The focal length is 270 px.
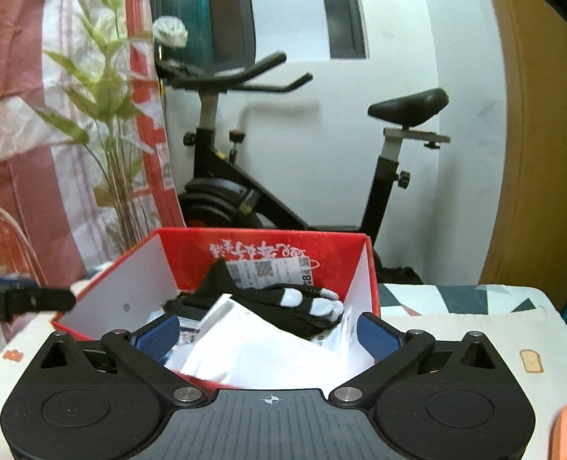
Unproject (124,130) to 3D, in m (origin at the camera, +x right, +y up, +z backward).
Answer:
(-0.414, 0.274, -0.602)

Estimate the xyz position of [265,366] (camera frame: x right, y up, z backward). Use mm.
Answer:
(-16, -123, -226)

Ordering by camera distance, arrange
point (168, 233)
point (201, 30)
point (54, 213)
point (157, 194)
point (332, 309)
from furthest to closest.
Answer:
1. point (201, 30)
2. point (157, 194)
3. point (54, 213)
4. point (168, 233)
5. point (332, 309)

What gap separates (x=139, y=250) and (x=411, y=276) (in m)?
1.10

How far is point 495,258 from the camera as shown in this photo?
0.47m

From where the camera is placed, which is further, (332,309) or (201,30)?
(201,30)

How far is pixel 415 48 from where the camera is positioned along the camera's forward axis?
79.6cm

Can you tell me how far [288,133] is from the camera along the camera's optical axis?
3.527 feet

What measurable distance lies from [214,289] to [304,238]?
138 mm

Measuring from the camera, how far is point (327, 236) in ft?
1.10

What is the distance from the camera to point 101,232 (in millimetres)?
563

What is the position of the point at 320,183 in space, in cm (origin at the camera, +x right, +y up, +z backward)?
(15.4, 19.4, -111.7)

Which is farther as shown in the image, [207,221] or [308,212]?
[308,212]

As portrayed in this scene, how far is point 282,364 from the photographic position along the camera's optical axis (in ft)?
0.76

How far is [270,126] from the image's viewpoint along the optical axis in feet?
3.55

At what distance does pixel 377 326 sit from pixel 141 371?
93 millimetres

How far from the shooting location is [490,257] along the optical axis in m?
0.50

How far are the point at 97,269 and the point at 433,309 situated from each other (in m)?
0.71

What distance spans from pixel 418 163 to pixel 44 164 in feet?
3.93

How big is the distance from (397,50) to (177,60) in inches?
40.42

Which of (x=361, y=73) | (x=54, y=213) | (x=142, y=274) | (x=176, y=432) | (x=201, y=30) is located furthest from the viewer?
(x=201, y=30)

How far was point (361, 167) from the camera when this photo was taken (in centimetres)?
104.9
